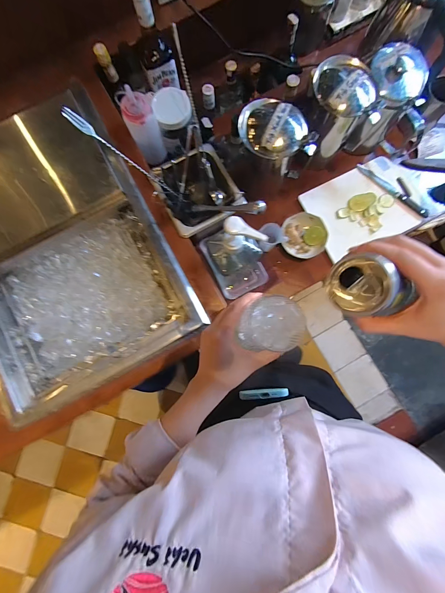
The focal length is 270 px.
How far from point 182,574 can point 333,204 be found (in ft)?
2.546

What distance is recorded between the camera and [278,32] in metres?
0.725

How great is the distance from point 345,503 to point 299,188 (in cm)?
71.2

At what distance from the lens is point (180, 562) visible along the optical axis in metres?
0.166

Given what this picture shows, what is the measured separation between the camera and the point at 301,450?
0.708 feet

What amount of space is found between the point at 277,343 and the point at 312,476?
13.2cm

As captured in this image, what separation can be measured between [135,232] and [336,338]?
118.8 cm

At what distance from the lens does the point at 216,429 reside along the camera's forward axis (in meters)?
0.261

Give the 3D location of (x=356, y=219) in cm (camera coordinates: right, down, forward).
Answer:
(36.2, -20.7, 71.8)

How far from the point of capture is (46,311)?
630 mm

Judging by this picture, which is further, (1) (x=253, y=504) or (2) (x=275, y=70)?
(2) (x=275, y=70)

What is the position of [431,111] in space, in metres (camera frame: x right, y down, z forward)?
(0.548, -0.487, 0.698)

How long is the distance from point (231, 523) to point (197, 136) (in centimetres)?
64.9

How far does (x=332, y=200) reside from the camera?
726 millimetres

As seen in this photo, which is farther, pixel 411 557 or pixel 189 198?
pixel 189 198

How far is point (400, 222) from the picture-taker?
28.15 inches

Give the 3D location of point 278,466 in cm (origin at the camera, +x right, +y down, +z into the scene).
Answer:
(4.3, 13.3, 20.7)

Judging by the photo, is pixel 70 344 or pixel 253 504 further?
pixel 70 344

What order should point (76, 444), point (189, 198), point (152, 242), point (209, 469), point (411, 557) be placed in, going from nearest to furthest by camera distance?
point (411, 557)
point (209, 469)
point (152, 242)
point (189, 198)
point (76, 444)

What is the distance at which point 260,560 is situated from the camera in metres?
0.161

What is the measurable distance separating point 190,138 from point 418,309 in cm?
54.8

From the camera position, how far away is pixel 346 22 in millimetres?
780

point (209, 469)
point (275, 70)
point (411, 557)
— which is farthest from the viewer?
point (275, 70)
